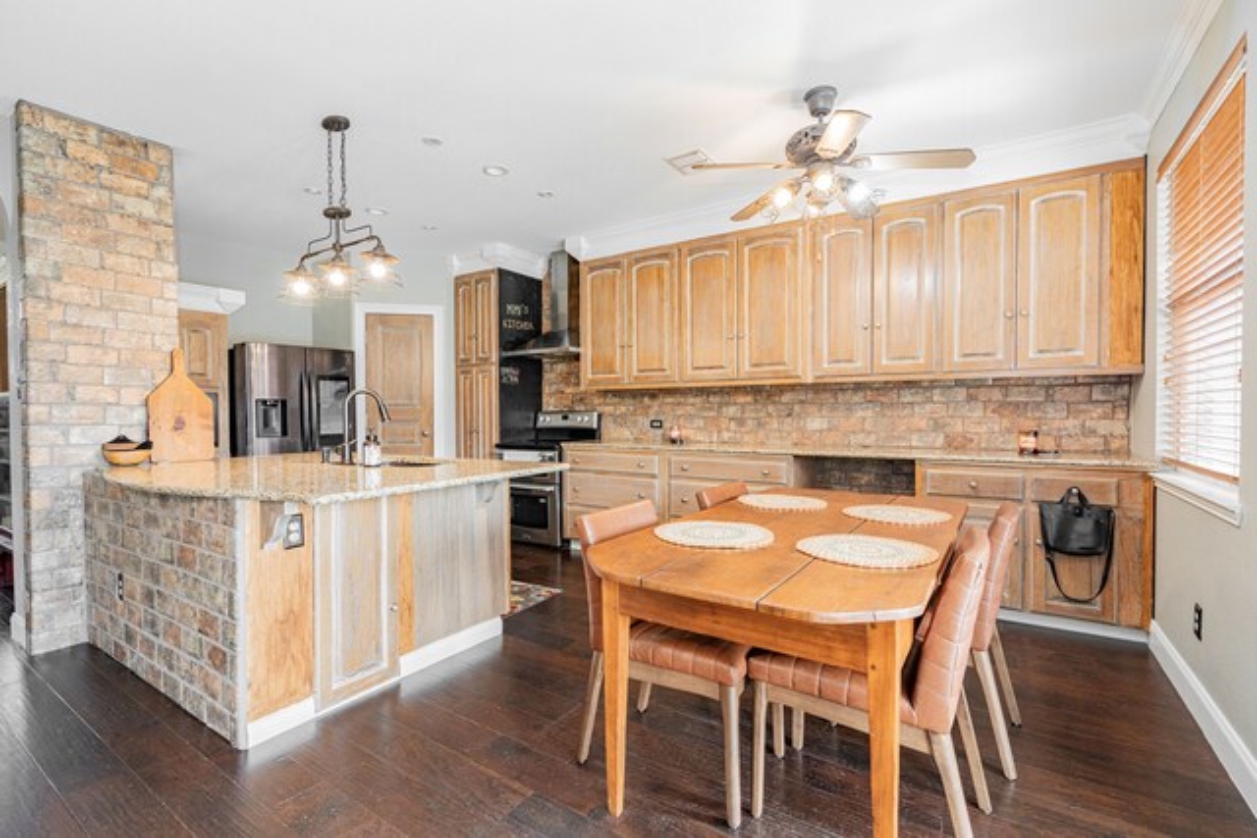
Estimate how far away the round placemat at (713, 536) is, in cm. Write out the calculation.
Opposite edges: (653, 532), (773, 537)
Physical size ≈ 37.4 cm
Apparent size = √((773 − 653)² + (537 − 532)²) = 120 px
Focal length ≈ 600 px
Depth = focal length × physical size ÷ apparent size = 600 × 37.4 ÷ 120 = 187.0 cm
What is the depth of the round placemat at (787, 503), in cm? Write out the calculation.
Opposite edges: (737, 499), (827, 505)
Physical size ≈ 37.3 cm
Apparent size = √((827 − 737)² + (505 − 499)²) = 90 px
Depth = focal length × physical size ÷ apparent size = 600 × 37.3 ÷ 90 = 248.7 cm
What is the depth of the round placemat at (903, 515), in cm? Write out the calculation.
Opposite edges: (843, 511), (951, 519)
Physical size ≈ 39.8 cm
Apparent size = √((951 − 843)² + (519 − 511)²) = 108 px
Depth = focal length × physical size ÷ apparent size = 600 × 39.8 ÷ 108 = 221.1 cm
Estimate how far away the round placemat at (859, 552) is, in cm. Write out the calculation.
Opposite edges: (797, 543), (937, 560)
Physical size ≈ 39.2 cm
Apparent size = √((937 − 797)² + (560 − 543)²) = 141 px
Depth = focal length × physical size ÷ apparent size = 600 × 39.2 ÷ 141 = 166.8 cm
